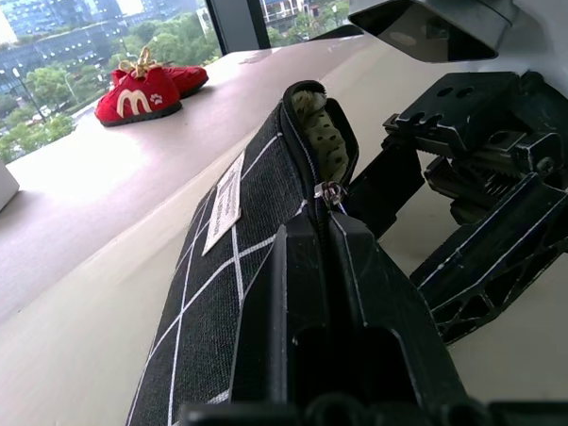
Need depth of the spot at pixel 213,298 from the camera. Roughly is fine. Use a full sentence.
The distance between the camera and the spot at pixel 213,298 comes out to 131 millimeters.

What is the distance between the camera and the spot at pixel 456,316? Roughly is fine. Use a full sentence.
The spot at pixel 456,316 is at a depth of 104 millimeters.

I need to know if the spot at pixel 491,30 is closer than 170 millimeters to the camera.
yep

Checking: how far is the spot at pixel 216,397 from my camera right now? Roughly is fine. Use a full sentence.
The camera sees the spot at pixel 216,397 at a depth of 103 millimeters.

